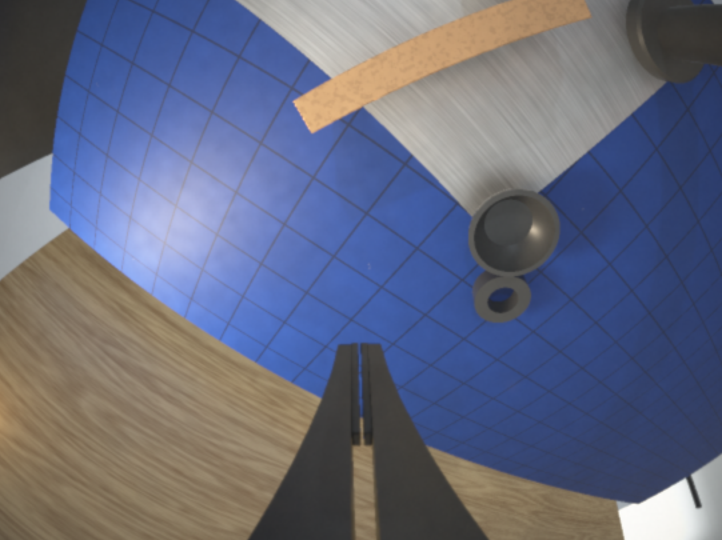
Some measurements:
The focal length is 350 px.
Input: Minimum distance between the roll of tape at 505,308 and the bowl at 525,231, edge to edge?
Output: 0.013 metres
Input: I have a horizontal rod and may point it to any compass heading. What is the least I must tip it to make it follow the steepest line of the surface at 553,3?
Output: 0°
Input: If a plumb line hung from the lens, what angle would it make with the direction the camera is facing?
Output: 34°
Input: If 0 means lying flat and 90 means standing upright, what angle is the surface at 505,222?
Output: 0°
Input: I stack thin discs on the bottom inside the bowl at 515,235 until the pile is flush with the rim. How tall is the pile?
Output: 0.024 metres
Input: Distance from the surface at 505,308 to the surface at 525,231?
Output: 0.087 metres
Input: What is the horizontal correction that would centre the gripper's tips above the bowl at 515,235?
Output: 0.112 metres
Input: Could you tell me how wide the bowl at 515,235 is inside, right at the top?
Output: 0.072 metres
